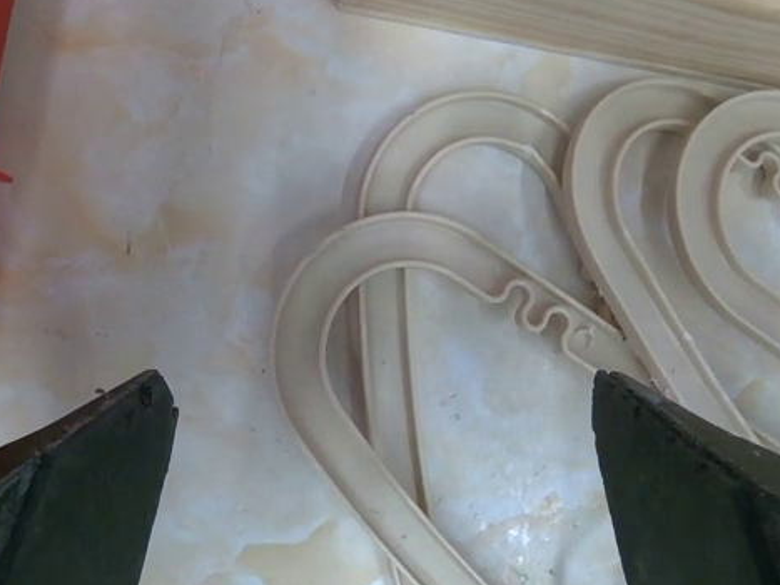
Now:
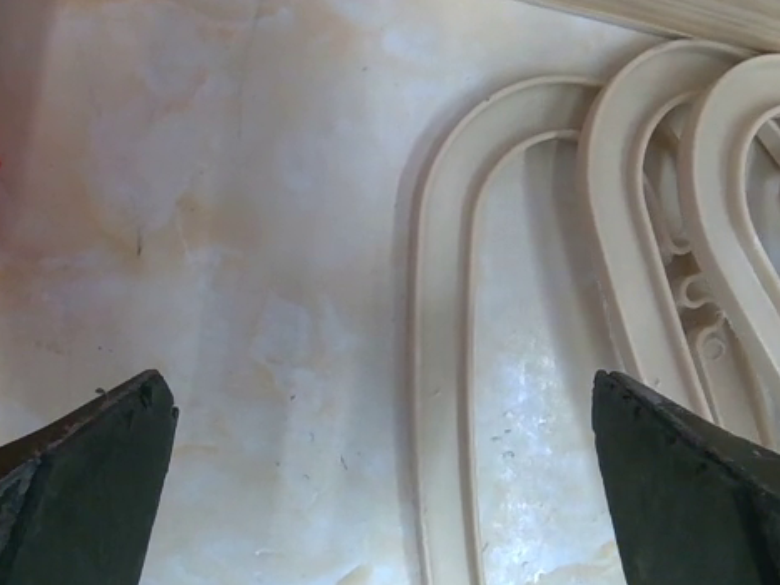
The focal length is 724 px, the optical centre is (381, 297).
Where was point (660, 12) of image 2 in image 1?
[553, 32]
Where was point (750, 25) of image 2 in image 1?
[628, 39]
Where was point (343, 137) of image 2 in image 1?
[297, 149]
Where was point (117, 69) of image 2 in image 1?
[106, 101]
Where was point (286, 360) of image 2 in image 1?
[256, 339]
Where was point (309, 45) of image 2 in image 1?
[265, 75]
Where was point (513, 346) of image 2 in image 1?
[452, 323]
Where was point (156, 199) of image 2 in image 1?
[141, 207]
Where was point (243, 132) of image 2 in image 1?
[212, 149]
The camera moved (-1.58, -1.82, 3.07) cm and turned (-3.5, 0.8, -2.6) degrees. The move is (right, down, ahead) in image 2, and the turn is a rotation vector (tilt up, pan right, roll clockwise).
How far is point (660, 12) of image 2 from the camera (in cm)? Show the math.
In image 1: (553, 32)
Lens distortion: small
Corrected for the turn = (553, 32) rotated by (3.5, -0.8, 2.6) degrees = (560, -10)
Parallax in x = 560 - 660 = -100 px
Pixels from centre = 560 - 381 = 179 px
Depth = (focal length × move right - pixels from centre × move ahead) / parallax = (724 × (-1.58) - 179 × 3.07) / (-100) = (-1143.92 - 549.53) / (-100) = -1693.45 / (-100) = 16.9 cm
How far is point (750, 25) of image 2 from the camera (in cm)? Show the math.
In image 1: (628, 39)
Lens distortion: small
Corrected for the turn = (628, 39) rotated by (3.5, -0.8, 2.6) degrees = (635, 1)
Parallax in x = 635 - 750 = -115 px
Pixels from centre = 635 - 381 = 254 px
Depth = (focal length × move right - pixels from centre × move ahead) / parallax = (724 × (-1.58) - 254 × 3.07) / (-115) = (-1143.92 - 779.78) / (-115) = -1923.7 / (-115) = 16.7 cm
